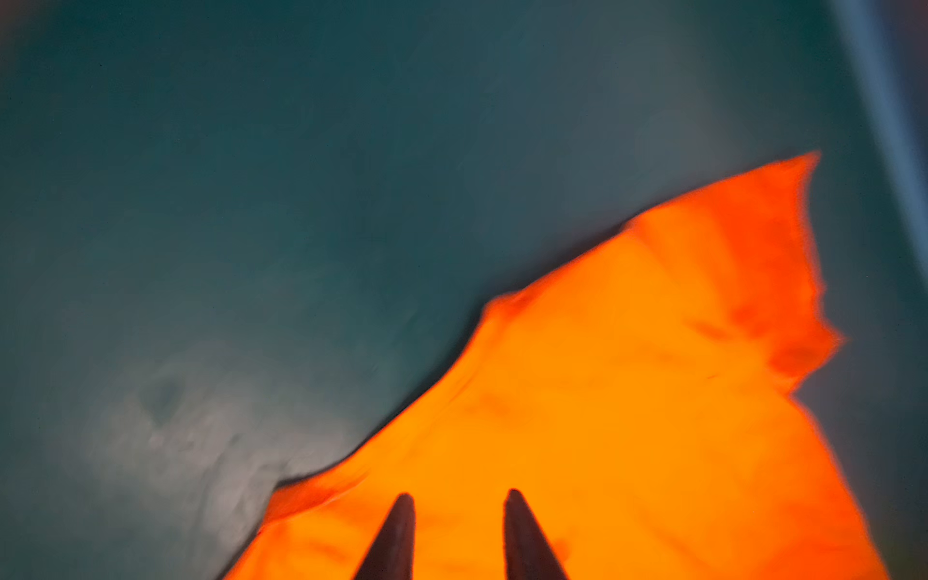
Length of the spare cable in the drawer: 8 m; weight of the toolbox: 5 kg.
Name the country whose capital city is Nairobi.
Nairobi is the capital of Kenya.

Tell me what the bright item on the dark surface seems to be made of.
Fabric

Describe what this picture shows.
A bright orange piece of cloth, possibly a shirt, lies on a dark greenish surface, with the two dark tips of a gripper visible at the bottom edge.

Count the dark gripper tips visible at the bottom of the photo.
There are two gripper tips.

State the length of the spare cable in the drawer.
8 m

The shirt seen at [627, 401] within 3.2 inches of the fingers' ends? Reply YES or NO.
NO

